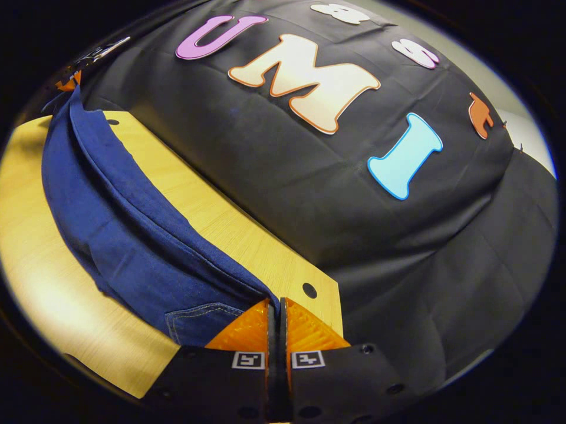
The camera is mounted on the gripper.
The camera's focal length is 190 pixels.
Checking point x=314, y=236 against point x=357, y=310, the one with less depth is point x=314, y=236.
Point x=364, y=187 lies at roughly 46.1 cm from the camera.
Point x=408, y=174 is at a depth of 43.3 cm.
